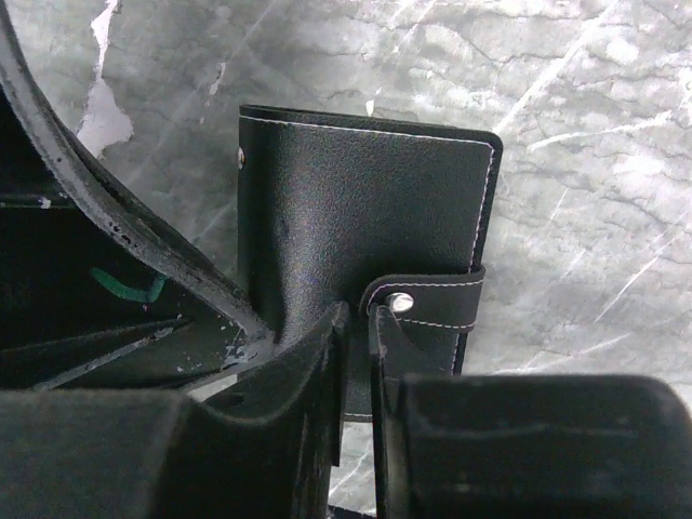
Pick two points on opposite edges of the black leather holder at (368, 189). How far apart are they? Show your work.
Physical size ~ 8.3 cm
Opposite edges: (238, 254), (481, 282)
Size in the image = sqrt((481 - 238)**2 + (282 - 254)**2) = 245 px
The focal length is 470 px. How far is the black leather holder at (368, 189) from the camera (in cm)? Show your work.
Depth = focal length * physical size / size in the image = 470 * 8.3 / 245 = 15.9 cm
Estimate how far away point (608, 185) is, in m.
0.160
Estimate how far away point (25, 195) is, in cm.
7.2
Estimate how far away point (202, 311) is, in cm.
12.0
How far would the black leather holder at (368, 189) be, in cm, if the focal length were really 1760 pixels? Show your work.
Depth = focal length * physical size / size in the image = 1760 * 8.3 / 245 = 59.6 cm
